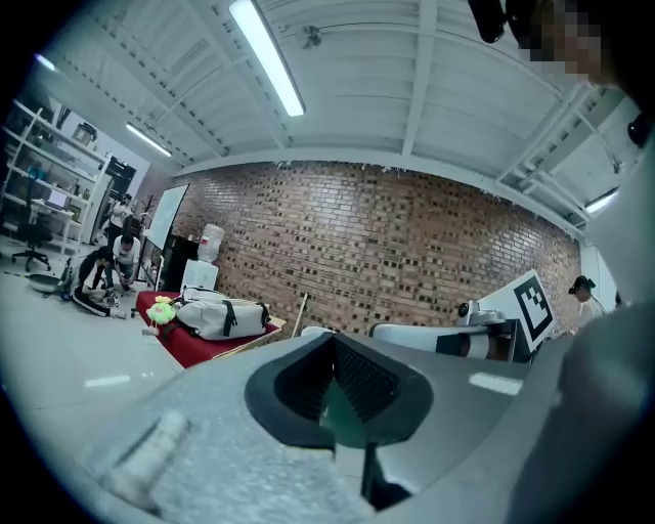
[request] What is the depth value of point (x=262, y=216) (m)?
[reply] 1.769 meters.
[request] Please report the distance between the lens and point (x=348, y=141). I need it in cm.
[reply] 183.2 centimeters.
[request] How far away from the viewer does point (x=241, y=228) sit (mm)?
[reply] 1810 millimeters.
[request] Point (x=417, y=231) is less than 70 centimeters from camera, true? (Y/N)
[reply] N.
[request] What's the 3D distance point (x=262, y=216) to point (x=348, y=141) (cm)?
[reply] 153.7 centimeters.
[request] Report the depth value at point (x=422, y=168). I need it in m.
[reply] 1.487 meters.
